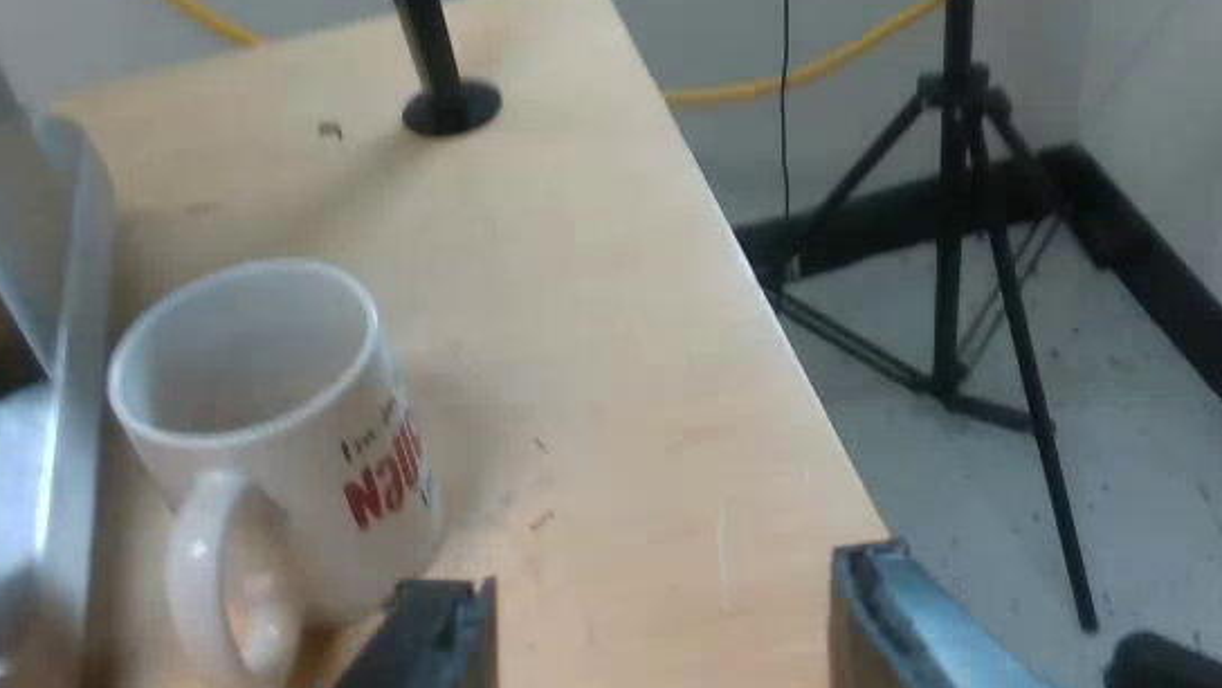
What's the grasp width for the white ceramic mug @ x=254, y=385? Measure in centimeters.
7.5
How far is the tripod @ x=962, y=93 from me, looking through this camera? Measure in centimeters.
118.9
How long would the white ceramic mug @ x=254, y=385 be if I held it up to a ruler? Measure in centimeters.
11.7
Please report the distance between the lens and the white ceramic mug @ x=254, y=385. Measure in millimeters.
465
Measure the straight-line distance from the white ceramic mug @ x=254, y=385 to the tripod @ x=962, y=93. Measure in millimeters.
867
